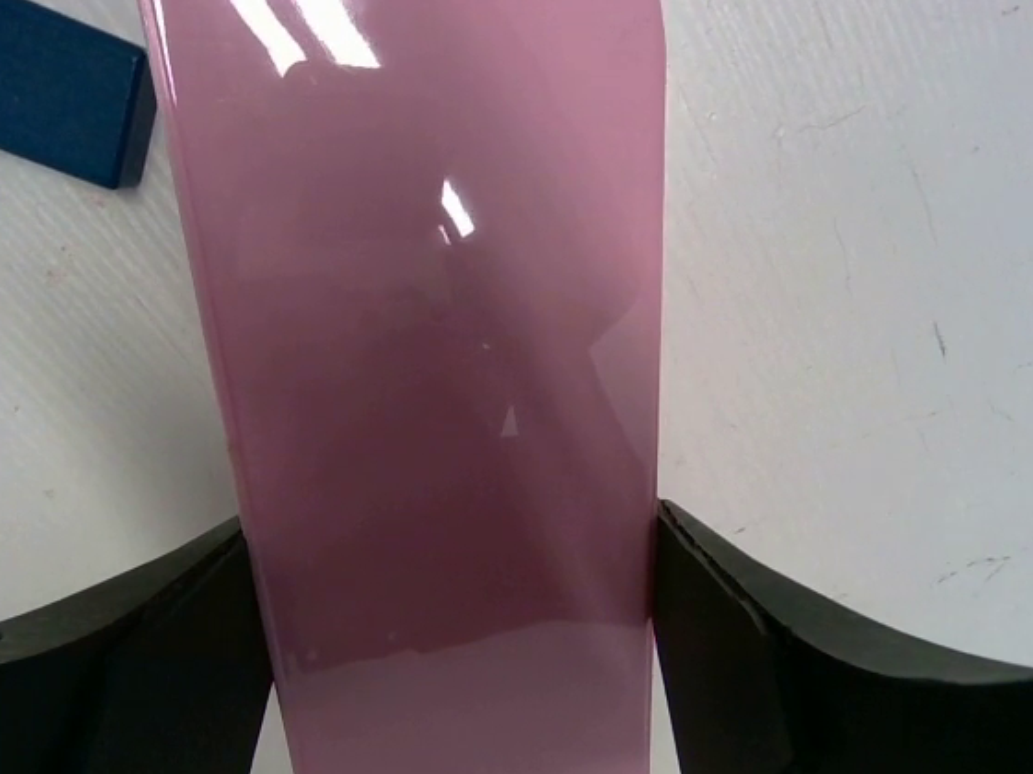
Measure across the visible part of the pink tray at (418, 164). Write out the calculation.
Actual size ≈ 7.3 cm
Edges: (227, 423), (656, 423)
Apparent size = 656 − 227 = 429 px
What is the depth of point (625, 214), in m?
0.114
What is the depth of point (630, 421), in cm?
12.7
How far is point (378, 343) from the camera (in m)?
0.112
